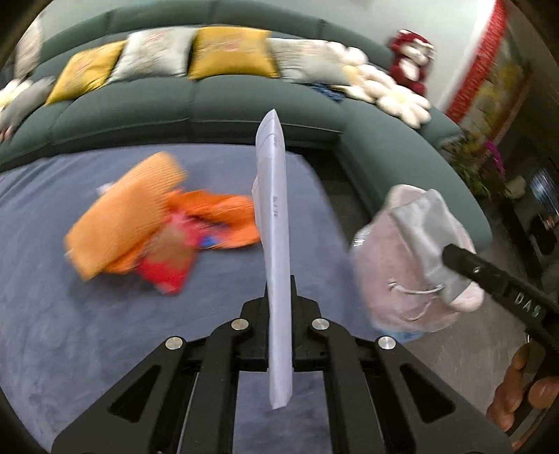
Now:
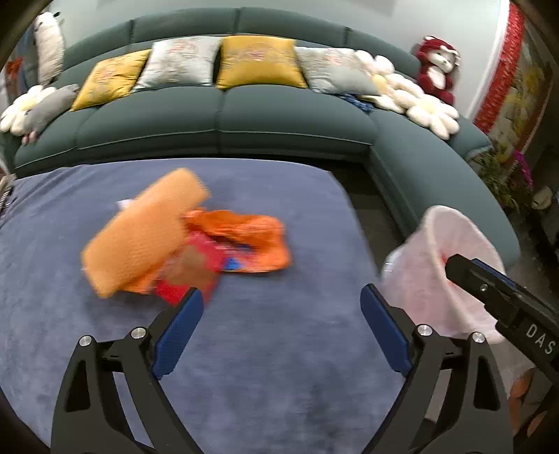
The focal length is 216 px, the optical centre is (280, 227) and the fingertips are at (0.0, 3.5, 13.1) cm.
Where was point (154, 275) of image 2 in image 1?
[135, 255]
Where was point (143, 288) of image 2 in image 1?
[124, 268]
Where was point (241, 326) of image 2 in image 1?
[221, 299]
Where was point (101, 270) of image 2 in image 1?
[84, 252]
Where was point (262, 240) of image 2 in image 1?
[237, 217]
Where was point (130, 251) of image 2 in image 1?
[113, 232]
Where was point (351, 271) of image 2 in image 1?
[324, 246]
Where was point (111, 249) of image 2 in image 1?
[94, 231]
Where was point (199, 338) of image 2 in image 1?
[180, 314]
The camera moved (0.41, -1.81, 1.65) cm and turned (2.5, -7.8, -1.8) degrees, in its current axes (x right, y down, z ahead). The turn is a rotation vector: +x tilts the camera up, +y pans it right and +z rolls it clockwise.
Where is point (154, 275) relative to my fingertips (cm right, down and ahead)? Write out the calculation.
Same point in image 1: (135, 255)
Lens distortion: too large to triangulate
Depth ≈ 20.7 cm
Right of the camera ≈ -14.0 cm
Down from the camera ≈ 5.4 cm
Offset = (right, down, depth) - fingertips = (-14.0, 5.4, 20.7) - (0.0, 3.5, 13.1) = (-14.0, 1.9, 7.6) cm
Would the fingertips close on that exact spot? no
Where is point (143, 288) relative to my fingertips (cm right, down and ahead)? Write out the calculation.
Same point in image 1: (124, 268)
Lens distortion: too large to triangulate
Depth ≈ 19.6 cm
Right of the camera ≈ -15.2 cm
Down from the camera ≈ 6.8 cm
Offset = (right, down, depth) - fingertips = (-15.2, 6.8, 19.6) - (0.0, 3.5, 13.1) = (-15.2, 3.3, 6.5) cm
Would the fingertips close on that exact spot? no
